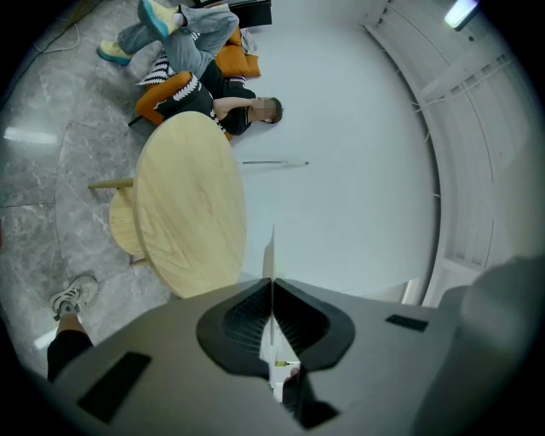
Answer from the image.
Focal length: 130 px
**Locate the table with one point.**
<187, 204>

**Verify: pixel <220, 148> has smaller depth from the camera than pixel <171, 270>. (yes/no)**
no

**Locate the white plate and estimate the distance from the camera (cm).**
I can't tell, because I don't see any white plate.

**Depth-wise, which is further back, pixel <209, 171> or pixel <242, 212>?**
Pixel <242, 212> is the farther one.

